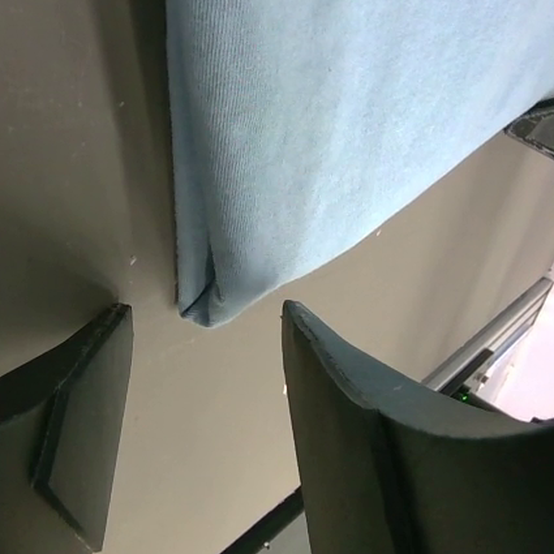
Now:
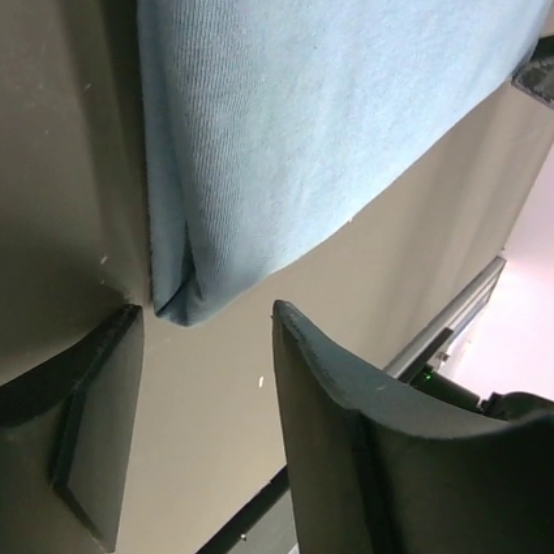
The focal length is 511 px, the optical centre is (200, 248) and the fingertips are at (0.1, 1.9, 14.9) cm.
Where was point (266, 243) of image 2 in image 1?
[282, 250]
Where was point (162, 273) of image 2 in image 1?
[187, 275]
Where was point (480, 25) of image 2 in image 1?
[505, 45]
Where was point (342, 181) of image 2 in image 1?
[361, 195]
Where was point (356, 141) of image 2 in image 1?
[375, 157]
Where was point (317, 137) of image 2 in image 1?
[333, 152]
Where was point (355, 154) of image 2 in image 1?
[374, 169]
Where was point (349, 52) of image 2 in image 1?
[367, 74]
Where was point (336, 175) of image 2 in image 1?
[355, 188]
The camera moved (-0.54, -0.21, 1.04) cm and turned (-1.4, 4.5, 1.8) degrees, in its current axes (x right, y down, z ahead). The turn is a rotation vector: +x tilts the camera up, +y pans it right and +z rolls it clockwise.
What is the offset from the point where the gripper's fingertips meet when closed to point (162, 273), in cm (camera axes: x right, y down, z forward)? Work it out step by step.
Same point in image 1: (187, 275)
Lens distortion: small
Corrected for the turn = (187, 275) rotated by (1.4, -4.5, -1.8) degrees = (147, 264)
Disparity in x = 147 - 162 = -15 px
Pixels from centre = 147 - 200 = -53 px
Depth = (focal length * move right - pixels from centre * move ahead) / disparity = (511 * (-0.54) - (-53) * 1.04) / (-15) = (-275.94 - (-55.12)) / (-15) = -220.82 / (-15) = 14.7 cm
Right of the camera = (x - centre x) * depth / focal length = (162 - 200) * 14.7 / 511 = -1.1 cm
Down from the camera = (y - centre y) * depth / focal length = (273 - 248) * 14.7 / 511 = 0.7 cm
Offset = (right, down, depth) - fingertips = (-1.1, 0.7, 14.7) - (0.1, 1.9, 14.9) = (-1.2, -1.2, -0.2) cm
Is that point where the fingertips would close? maybe
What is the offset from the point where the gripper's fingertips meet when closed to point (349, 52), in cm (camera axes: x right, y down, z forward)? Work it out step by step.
Same point in image 1: (367, 74)
Lens distortion: small
Corrected for the turn = (367, 74) rotated by (1.4, -4.5, -1.8) degrees = (319, 59)
Disparity in x = 319 - 349 = -30 px
Pixels from centre = 319 - 200 = 119 px
Depth = (focal length * move right - pixels from centre * move ahead) / disparity = (511 * (-0.54) - 119 * 1.04) / (-30) = (-275.94 - 123.76) / (-30) = -399.7 / (-30) = 13.3 cm
Right of the camera = (x - centre x) * depth / focal length = (349 - 200) * 13.3 / 511 = 3.9 cm
Down from the camera = (y - centre y) * depth / focal length = (52 - 248) * 13.3 / 511 = -5.1 cm
Offset = (right, down, depth) - fingertips = (3.9, -5.1, 13.3) - (0.1, 1.9, 14.9) = (3.8, -7.0, -1.6) cm
Is that point where the fingertips would close? no
